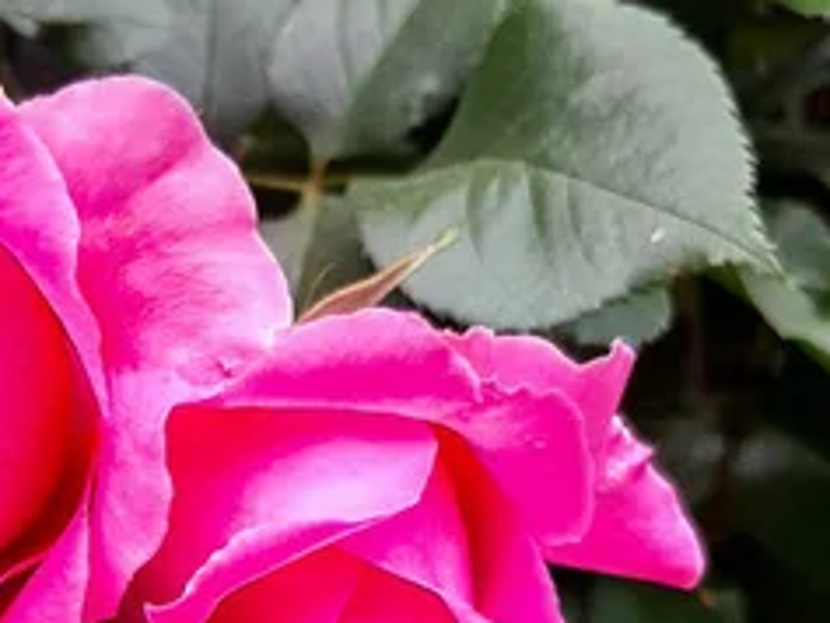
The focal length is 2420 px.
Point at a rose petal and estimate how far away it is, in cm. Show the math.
Pixel: (155, 288)
Opposite edges: (113, 610), (155, 85)
Span in pixels = sqrt((155 - 113)^2 + (610 - 85)^2) = 527 px
True span ≈ 6.0 cm
Depth = focal length * true span / span in pixels = 2420 * 6.0 / 527 = 27.6 cm
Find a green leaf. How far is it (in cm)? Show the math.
Pixel: (572, 169)
Opposite edges: (379, 264), (726, 92)
Span in pixels = sqrt((726 - 379)^2 + (264 - 92)^2) = 387 px
True span ≈ 5.5 cm
Depth = focal length * true span / span in pixels = 2420 * 5.5 / 387 = 34.4 cm
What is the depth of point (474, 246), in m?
0.34
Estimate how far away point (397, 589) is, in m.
0.28
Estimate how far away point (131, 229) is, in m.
0.28
